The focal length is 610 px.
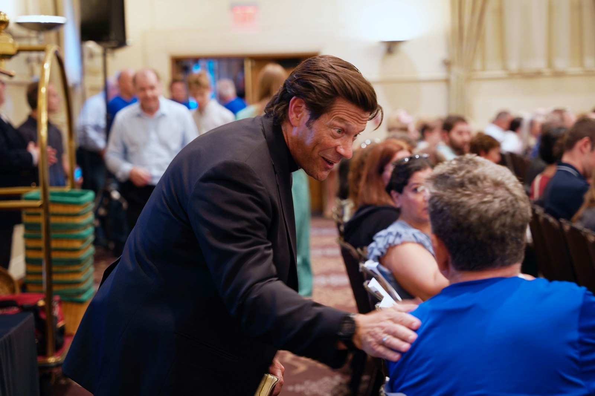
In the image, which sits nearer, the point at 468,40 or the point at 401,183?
the point at 401,183

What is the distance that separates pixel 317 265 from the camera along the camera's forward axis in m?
5.90

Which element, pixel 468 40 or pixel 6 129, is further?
pixel 468 40

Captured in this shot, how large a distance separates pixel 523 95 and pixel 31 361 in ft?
29.5

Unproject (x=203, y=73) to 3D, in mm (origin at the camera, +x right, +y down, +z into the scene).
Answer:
(-847, -1124, 5527)

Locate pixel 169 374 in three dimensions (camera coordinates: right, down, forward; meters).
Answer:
(-0.30, 0.41, 1.43)

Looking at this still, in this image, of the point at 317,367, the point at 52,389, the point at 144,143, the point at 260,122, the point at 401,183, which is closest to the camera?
the point at 260,122

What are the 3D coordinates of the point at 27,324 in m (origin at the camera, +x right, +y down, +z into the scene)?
(-0.96, 0.45, 2.18)

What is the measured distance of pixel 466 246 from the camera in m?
1.34

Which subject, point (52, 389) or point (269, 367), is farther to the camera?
point (52, 389)

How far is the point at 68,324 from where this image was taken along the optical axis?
11.1 feet

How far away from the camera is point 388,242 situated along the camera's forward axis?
228 centimetres

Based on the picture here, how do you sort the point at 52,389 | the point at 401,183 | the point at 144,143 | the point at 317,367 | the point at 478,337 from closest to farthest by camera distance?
the point at 478,337 → the point at 401,183 → the point at 52,389 → the point at 317,367 → the point at 144,143

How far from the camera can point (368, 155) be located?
2988 millimetres

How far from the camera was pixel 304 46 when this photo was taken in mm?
9188

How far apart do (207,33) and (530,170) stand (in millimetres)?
5619

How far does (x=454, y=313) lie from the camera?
4.17 feet

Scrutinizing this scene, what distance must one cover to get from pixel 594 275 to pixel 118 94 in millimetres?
6259

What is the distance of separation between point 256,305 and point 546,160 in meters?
3.56

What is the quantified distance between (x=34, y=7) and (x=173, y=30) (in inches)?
115

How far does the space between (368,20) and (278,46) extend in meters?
1.41

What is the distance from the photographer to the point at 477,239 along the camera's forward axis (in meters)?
1.33

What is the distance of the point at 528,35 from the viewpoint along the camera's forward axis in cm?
949
